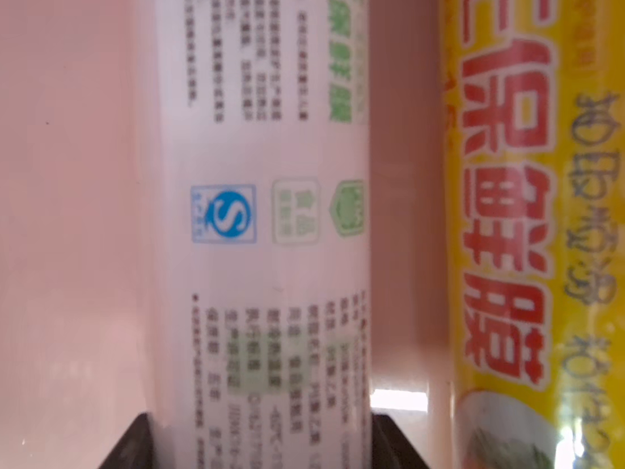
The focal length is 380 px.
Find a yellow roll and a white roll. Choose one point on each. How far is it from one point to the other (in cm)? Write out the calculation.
Yellow roll: at (543, 183), depth ≈ 8.0 cm
White roll: at (265, 242), depth ≈ 7.5 cm
Offset in the image plane ≈ 5.9 cm
Depth offset = 8.0 − 7.5 = 0.5 cm
Straight-line distance = √(offset in the image plane² + depth offset²) = √(5.9² + 0.5²) = 5.9 cm
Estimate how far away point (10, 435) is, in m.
0.173
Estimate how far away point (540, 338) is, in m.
0.083
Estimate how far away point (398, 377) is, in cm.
12.7
